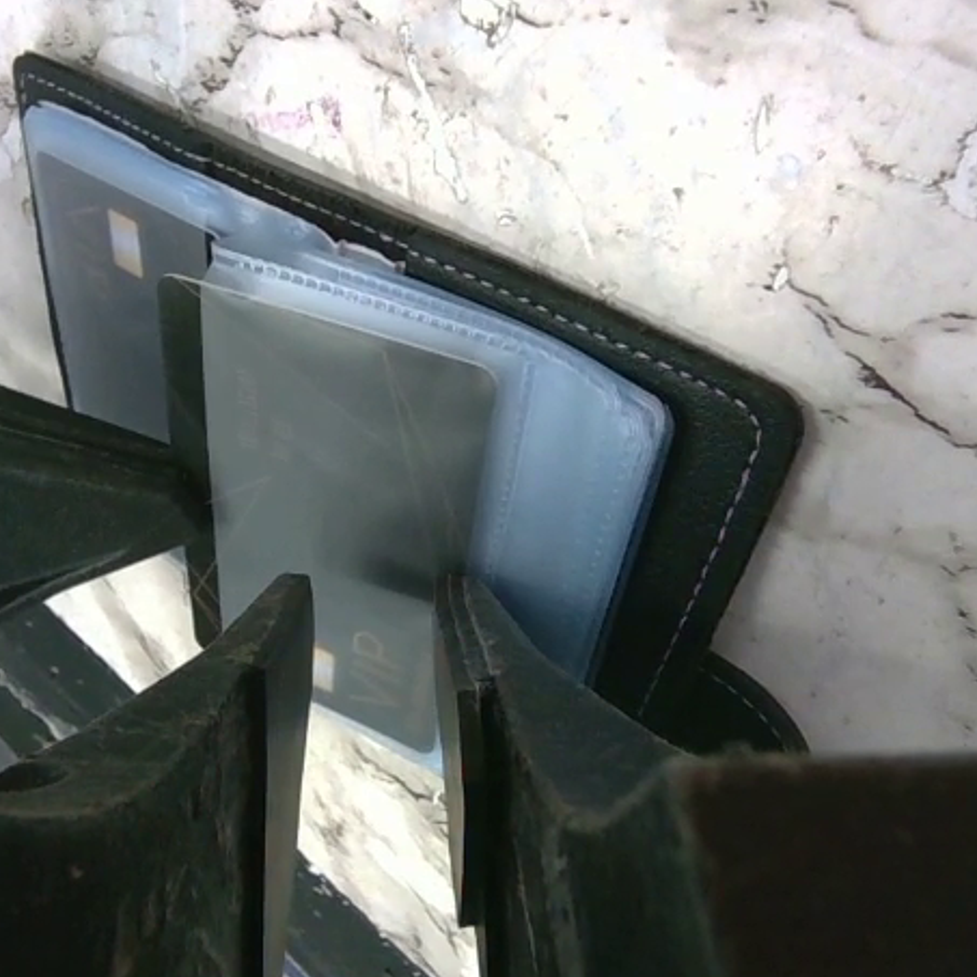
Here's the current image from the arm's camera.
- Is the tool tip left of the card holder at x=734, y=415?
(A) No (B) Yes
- B
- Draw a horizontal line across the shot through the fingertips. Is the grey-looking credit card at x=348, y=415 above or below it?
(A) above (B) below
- A
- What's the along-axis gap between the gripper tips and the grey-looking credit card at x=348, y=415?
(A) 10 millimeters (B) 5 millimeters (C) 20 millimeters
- C
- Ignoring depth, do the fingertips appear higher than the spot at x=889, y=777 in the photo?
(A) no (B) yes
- B
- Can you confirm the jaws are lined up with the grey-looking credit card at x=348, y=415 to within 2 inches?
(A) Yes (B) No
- A
